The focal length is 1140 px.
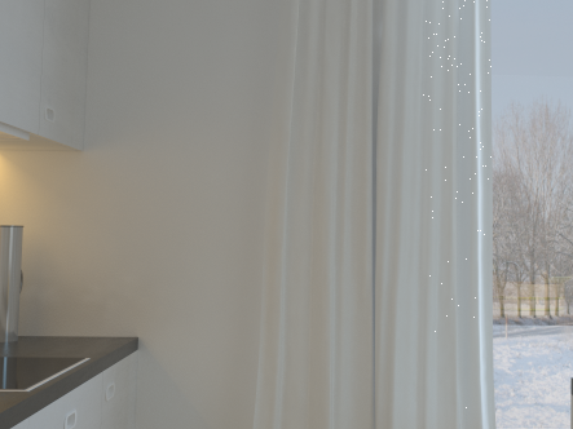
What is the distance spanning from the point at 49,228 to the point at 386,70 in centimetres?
121

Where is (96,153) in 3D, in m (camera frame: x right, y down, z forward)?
(-0.62, -0.20, 3.85)

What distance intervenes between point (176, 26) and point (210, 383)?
118cm

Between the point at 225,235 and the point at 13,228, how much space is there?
66 centimetres

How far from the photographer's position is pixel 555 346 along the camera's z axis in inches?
153

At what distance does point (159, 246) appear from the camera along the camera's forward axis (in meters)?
3.84

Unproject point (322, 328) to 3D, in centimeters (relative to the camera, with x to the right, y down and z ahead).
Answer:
(12, 37, 371)

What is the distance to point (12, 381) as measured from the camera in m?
2.64

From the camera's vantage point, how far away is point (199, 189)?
12.6 feet

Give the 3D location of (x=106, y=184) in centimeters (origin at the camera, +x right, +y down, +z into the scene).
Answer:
(-58, -10, 385)

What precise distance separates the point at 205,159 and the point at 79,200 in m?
0.42

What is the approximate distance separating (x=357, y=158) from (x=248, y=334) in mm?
677

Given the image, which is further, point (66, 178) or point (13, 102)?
point (66, 178)

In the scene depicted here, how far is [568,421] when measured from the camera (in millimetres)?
3882

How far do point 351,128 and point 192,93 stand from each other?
0.54 m

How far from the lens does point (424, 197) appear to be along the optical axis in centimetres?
372

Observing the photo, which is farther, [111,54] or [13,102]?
[111,54]

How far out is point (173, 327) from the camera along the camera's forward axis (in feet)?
12.6

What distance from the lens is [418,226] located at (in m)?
3.73

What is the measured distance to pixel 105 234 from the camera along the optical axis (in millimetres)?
3846
